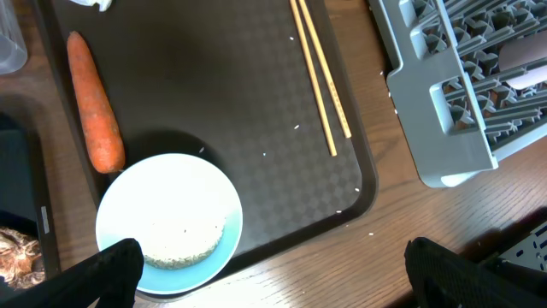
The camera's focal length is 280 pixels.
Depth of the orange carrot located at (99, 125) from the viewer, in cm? 24.7 centimeters
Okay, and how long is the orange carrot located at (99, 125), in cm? 13.4 centimeters
